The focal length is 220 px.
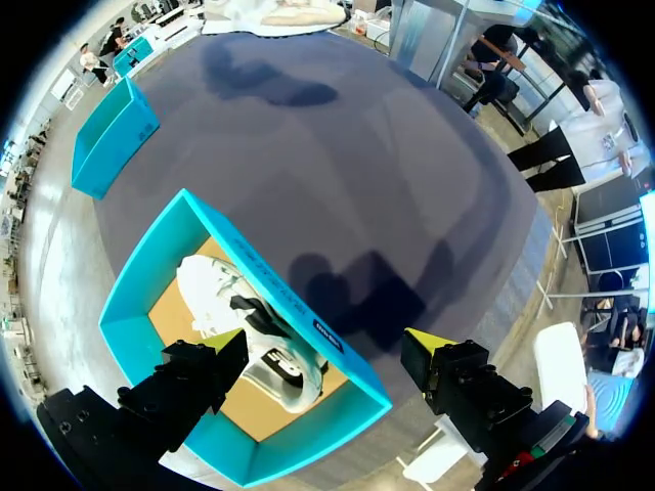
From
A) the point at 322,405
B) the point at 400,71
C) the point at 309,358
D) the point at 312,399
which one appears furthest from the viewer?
the point at 400,71

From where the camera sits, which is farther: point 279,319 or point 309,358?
point 279,319

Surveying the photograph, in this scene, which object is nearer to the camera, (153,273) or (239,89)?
(153,273)

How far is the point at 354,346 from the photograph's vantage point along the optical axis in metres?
0.337

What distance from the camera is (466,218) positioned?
1.232ft

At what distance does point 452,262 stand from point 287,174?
0.354m

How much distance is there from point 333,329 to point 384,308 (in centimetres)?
9.3

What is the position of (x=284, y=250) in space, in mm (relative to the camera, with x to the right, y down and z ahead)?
(-70, -1, 359)

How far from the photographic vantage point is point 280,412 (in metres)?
0.310

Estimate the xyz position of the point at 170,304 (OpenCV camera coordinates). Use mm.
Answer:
(-303, 105, 333)

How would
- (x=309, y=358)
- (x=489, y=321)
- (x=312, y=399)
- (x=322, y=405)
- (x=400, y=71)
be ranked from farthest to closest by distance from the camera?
(x=400, y=71)
(x=489, y=321)
(x=322, y=405)
(x=309, y=358)
(x=312, y=399)

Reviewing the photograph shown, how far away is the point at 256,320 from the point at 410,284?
0.846 feet

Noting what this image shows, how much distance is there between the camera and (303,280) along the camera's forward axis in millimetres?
352

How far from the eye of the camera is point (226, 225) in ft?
1.010

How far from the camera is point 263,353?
8.95 inches

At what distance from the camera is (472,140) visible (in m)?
0.408

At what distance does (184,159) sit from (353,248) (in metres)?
0.421

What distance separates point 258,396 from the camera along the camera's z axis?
314mm

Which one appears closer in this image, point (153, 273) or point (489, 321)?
point (153, 273)

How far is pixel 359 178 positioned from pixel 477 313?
0.360 metres

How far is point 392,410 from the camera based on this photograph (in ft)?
1.044

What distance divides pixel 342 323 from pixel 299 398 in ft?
0.491

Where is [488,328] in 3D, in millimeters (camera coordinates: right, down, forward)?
(349, 168, 345)
